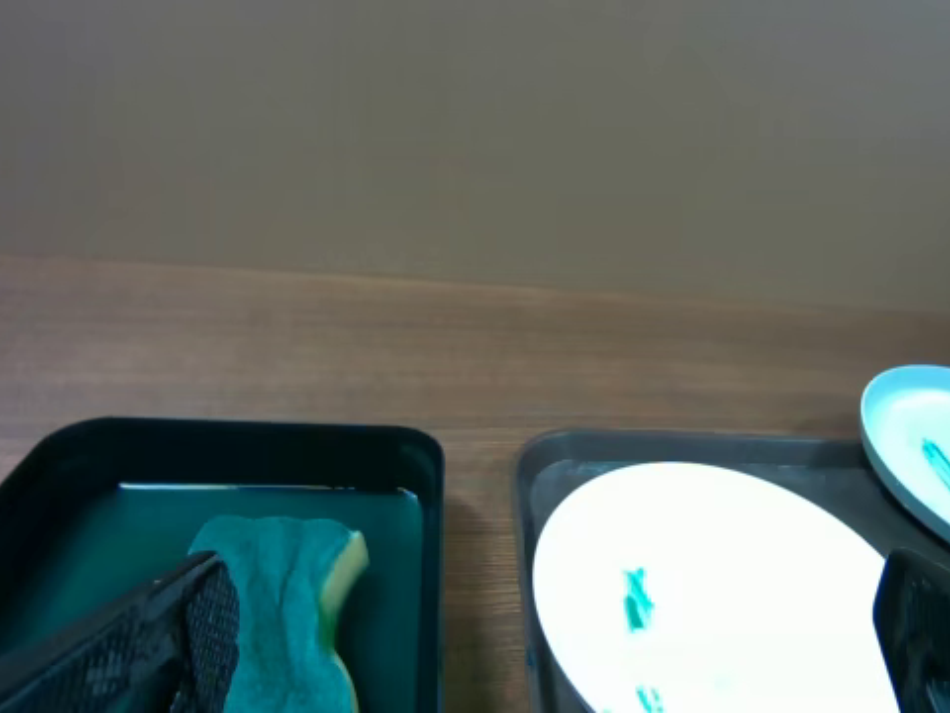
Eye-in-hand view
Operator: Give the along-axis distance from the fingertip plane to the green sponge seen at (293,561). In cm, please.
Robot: 13.0
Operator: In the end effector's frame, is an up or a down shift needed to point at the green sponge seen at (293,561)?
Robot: down
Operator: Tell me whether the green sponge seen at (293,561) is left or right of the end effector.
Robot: left
